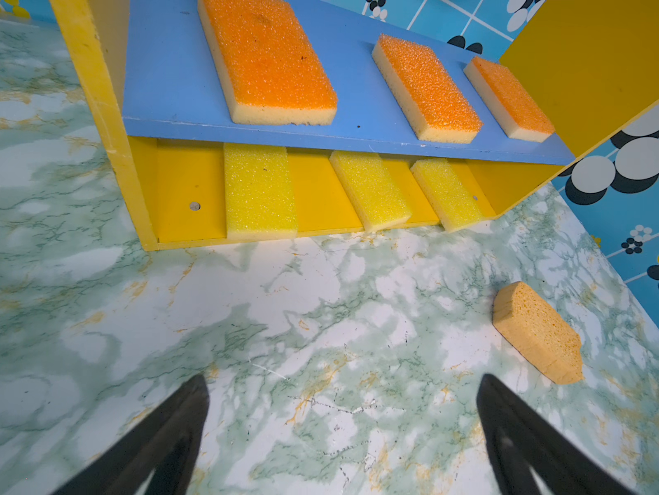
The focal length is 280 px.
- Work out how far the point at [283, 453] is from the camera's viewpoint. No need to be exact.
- 9 in
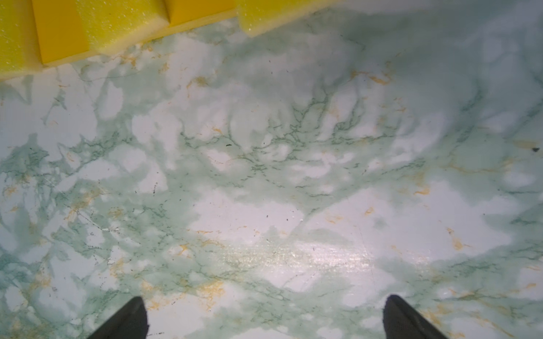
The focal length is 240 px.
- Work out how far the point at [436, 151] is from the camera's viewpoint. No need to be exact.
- 7 in
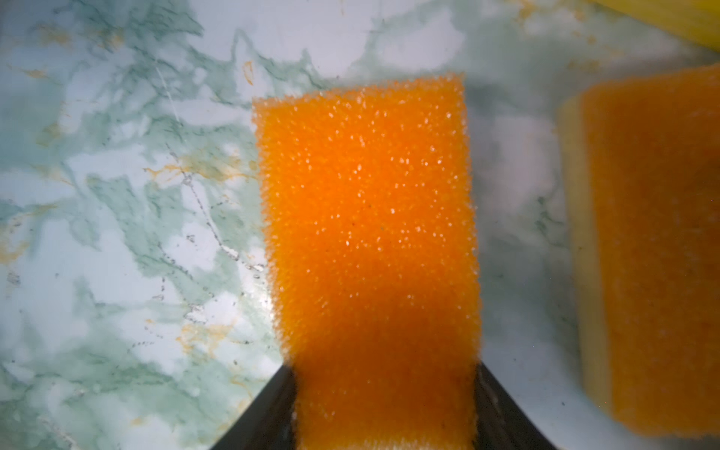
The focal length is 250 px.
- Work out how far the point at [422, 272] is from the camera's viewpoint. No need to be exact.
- 3 in
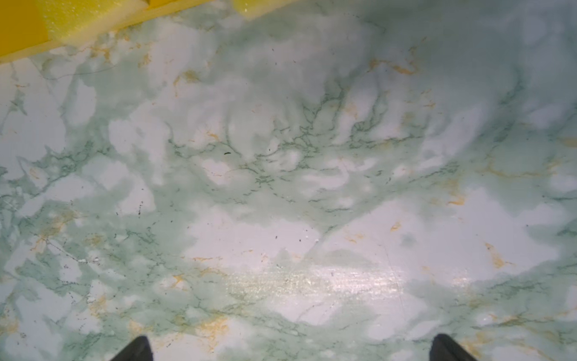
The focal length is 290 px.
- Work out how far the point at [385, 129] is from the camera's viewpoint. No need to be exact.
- 7 in
